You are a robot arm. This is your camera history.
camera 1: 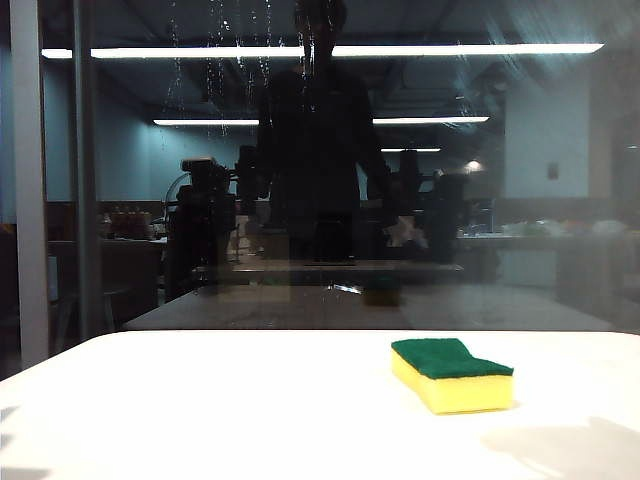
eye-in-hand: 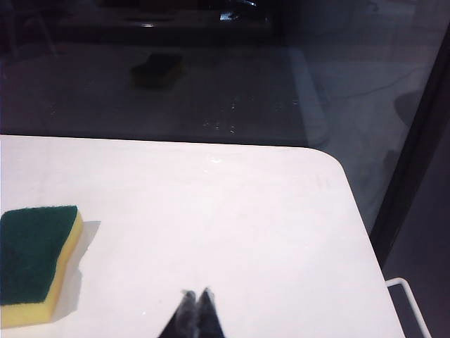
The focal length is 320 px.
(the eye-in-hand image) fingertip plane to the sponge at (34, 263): 11.8 centimeters.
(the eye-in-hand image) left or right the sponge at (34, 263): Left.
